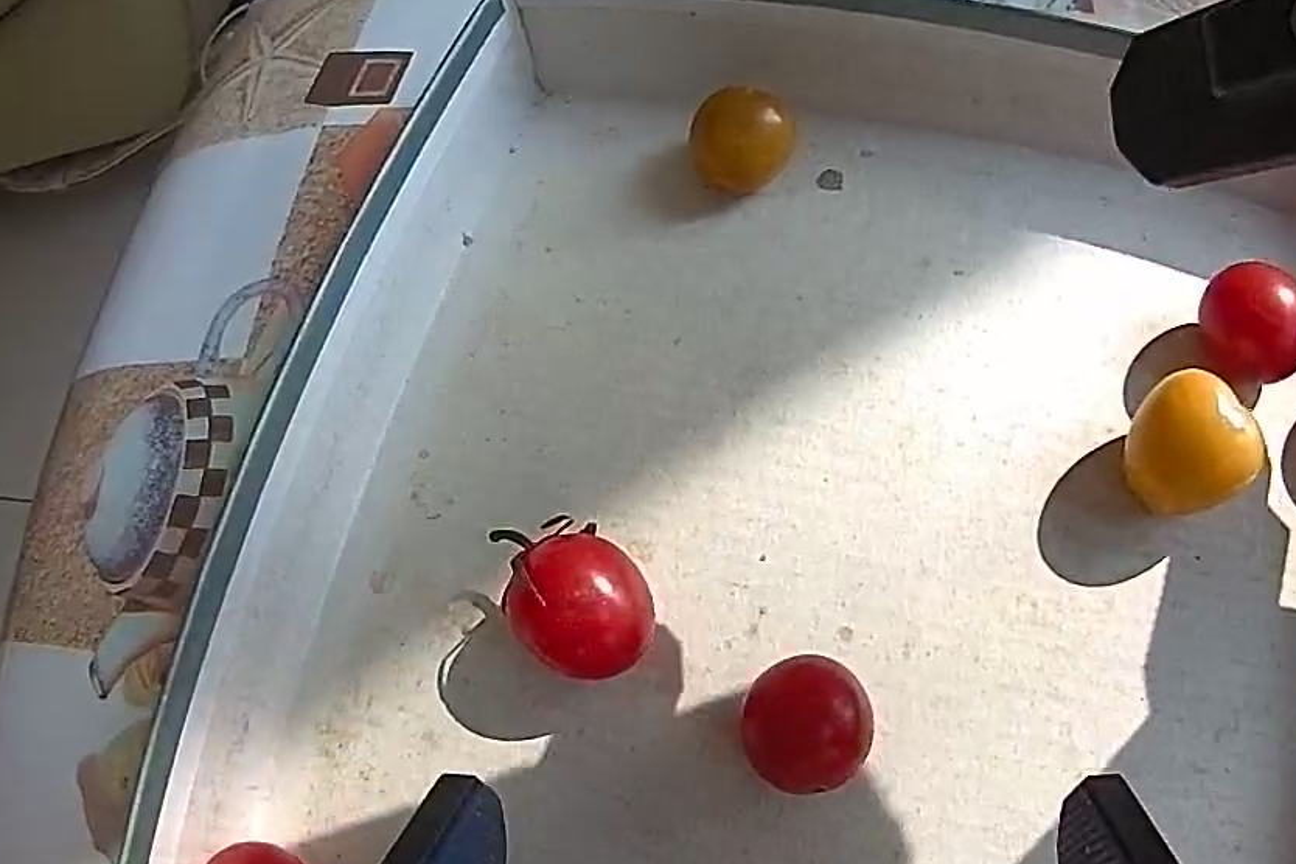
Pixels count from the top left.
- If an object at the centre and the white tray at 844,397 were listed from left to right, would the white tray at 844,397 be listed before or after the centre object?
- After
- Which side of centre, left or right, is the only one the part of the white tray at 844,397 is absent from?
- Left
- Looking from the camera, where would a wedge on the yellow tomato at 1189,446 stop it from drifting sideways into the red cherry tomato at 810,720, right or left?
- Left
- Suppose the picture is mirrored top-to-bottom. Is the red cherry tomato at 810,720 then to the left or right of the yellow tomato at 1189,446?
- Left
